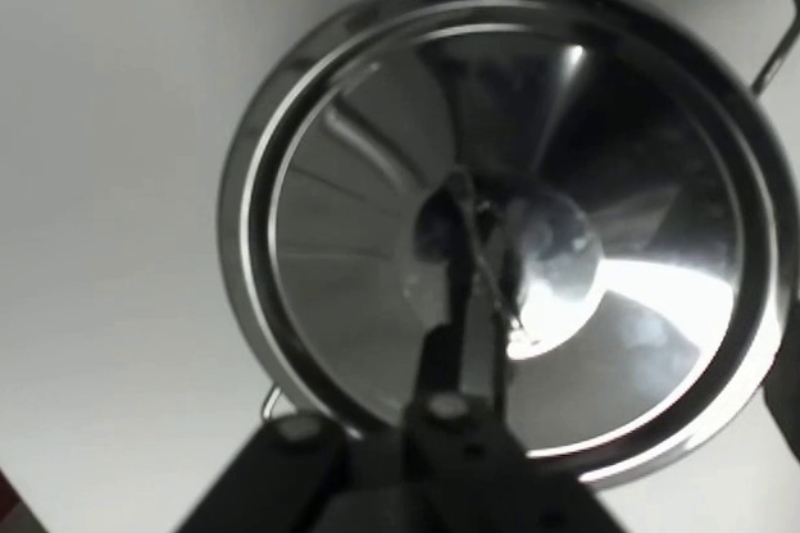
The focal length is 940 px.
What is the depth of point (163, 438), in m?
0.274
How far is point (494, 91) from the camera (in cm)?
14.7
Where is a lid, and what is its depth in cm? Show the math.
Position in the image: (494, 80)
Edge pixels: (233, 151), (796, 277)
Size in the image = √((796 - 233)² + (277 - 151)²) = 577 px
Physical size ≈ 9.4 cm
Depth = focal length · physical size / size in the image = 940 · 9.4 / 577 = 15.3 cm
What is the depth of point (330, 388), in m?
0.167
